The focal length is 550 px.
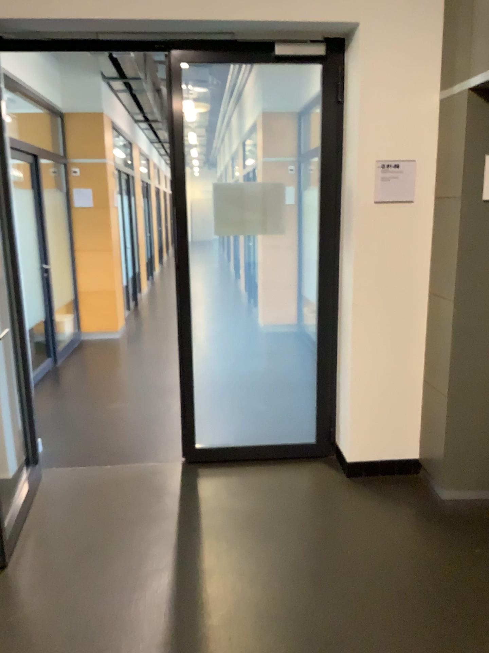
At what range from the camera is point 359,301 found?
9.85 ft

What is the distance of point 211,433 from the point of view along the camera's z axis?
139 inches

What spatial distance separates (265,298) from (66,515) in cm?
160

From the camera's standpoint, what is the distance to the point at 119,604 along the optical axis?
2209 millimetres

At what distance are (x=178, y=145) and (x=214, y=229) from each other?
0.50 m

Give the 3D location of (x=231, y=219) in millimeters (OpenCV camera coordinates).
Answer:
(-67, -576, 3158)

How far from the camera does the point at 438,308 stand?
283 centimetres

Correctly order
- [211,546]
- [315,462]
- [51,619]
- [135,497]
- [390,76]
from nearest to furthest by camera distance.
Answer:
[51,619], [211,546], [390,76], [135,497], [315,462]

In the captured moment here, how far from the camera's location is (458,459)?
291 centimetres

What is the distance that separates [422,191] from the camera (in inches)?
116

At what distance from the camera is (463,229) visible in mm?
2721

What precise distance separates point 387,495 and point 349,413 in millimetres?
484

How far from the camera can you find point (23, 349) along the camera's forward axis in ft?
10.4

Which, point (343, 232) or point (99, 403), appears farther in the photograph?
point (99, 403)

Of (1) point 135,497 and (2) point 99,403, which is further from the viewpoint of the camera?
(2) point 99,403

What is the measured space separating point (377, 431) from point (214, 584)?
1349 mm

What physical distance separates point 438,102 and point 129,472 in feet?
8.68

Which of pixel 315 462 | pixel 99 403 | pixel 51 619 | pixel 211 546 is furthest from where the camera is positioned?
pixel 99 403

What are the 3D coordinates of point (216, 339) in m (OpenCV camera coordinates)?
(-0.16, 0.12, 3.29)

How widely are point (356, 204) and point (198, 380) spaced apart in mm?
1392

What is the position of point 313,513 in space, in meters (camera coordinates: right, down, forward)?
(0.36, 1.00, 2.84)

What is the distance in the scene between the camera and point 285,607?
2.19 meters

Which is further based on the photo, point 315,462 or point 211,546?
point 315,462
